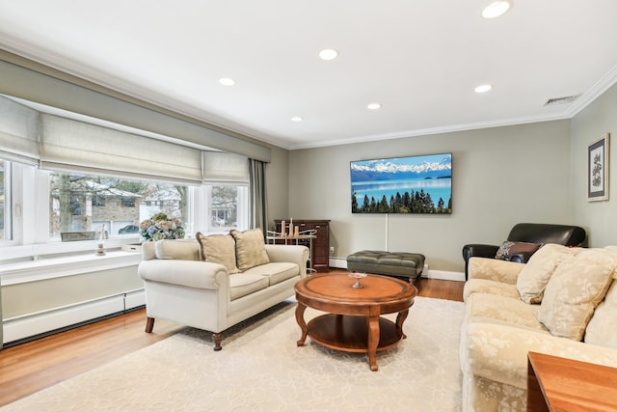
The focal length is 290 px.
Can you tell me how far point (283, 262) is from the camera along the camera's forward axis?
366 centimetres

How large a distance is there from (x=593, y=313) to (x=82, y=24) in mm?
3546

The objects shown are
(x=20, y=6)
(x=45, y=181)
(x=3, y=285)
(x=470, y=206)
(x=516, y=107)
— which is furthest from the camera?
(x=470, y=206)

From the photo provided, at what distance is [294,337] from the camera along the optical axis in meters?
2.60

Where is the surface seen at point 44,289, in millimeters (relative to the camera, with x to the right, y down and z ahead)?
(-2373, 755, 2654)

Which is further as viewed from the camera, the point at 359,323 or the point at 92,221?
the point at 92,221

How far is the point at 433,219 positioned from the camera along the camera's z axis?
482 cm

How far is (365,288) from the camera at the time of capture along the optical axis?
2.48 m

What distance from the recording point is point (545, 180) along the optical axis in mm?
4148

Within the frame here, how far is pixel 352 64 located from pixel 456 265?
3.59m

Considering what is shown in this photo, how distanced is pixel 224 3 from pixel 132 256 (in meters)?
2.80

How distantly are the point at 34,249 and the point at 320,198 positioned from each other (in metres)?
4.16

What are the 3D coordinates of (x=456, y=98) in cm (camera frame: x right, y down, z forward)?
(174, -126, 347)

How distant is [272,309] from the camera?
11.1 feet

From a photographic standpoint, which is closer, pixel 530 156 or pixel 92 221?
pixel 92 221

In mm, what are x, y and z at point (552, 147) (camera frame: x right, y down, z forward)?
(3396, -817, 4098)

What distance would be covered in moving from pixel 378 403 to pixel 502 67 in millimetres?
2937

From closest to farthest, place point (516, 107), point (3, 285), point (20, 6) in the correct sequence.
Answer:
point (20, 6) < point (3, 285) < point (516, 107)

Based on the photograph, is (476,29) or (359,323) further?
(359,323)

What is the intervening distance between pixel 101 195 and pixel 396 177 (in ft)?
14.0

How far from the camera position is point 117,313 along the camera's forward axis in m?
3.19

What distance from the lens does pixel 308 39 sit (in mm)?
2242

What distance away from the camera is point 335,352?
7.68ft
